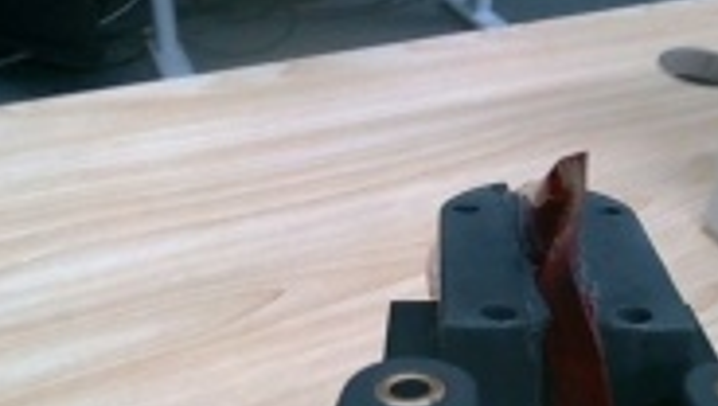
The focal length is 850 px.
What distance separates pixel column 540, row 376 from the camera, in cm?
8.5
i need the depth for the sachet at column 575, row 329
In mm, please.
80
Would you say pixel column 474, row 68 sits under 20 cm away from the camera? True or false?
False
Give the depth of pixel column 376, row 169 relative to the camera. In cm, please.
37.0
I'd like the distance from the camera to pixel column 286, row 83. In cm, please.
43.1
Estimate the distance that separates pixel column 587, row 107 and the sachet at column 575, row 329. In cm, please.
35.7
